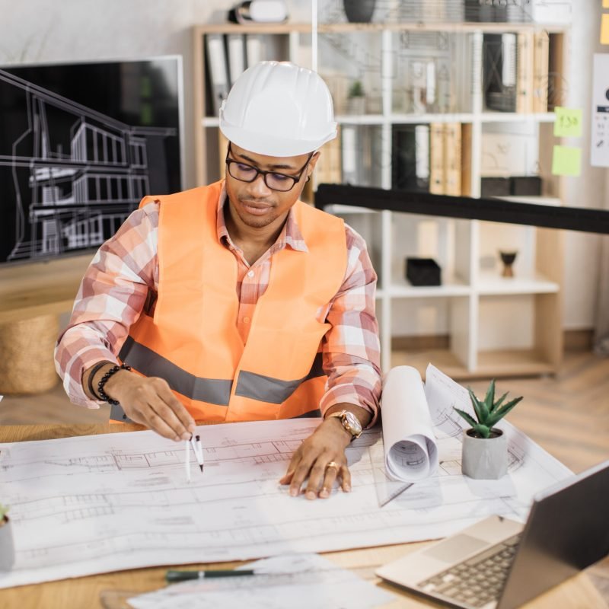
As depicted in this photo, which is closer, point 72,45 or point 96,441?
point 96,441

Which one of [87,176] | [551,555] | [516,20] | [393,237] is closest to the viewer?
[551,555]

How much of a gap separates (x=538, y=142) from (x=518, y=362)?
1.47 m

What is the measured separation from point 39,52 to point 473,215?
2078 millimetres

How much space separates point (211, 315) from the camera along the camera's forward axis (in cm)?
168

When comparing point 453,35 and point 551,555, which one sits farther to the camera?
point 453,35

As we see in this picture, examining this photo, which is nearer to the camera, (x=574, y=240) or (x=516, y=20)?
(x=516, y=20)

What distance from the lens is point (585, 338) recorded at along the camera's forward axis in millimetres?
4617

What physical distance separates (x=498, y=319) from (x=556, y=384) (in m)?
0.51

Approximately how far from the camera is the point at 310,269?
5.62 ft

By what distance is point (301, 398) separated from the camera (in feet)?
5.78

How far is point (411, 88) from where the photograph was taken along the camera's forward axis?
3400 millimetres

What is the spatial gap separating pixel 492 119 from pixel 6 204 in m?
1.84

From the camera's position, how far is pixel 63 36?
394 cm

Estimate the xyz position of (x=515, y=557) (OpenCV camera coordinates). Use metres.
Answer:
(0.23, 0.27, 0.98)

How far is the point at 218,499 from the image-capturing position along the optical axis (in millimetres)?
1273

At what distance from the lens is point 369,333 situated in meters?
1.73

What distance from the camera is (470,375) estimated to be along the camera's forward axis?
4.14 meters

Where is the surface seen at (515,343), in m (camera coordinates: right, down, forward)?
(1.04, 0.19, 4.46)

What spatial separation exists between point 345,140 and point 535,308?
135 cm

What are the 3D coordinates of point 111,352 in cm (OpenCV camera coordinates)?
(-35, 9, 166)

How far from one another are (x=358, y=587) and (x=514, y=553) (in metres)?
0.19

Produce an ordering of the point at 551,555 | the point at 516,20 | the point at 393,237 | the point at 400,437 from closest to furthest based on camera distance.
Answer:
the point at 551,555
the point at 400,437
the point at 516,20
the point at 393,237
